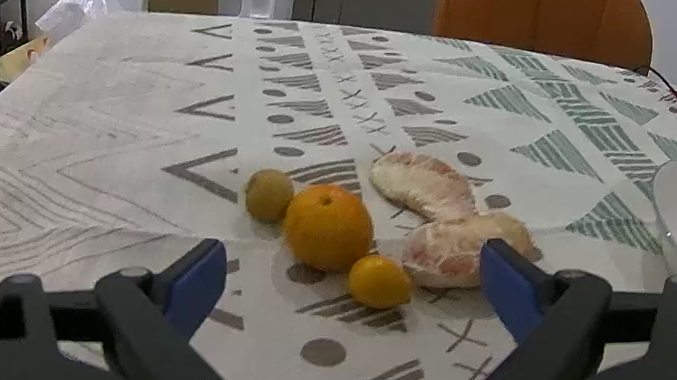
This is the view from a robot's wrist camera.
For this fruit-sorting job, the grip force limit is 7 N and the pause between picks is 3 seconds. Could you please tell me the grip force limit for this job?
7 N
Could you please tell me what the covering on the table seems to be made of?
It seems to be made of fabric, printed with a geometric pattern.
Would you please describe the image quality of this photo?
The photo is a little soft and grainy, but the fruit is still easy to make out.
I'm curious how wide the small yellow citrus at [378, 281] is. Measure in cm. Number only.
3
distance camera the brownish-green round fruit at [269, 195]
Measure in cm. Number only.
25
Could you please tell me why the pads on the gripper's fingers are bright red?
They aren't red; they're blue.
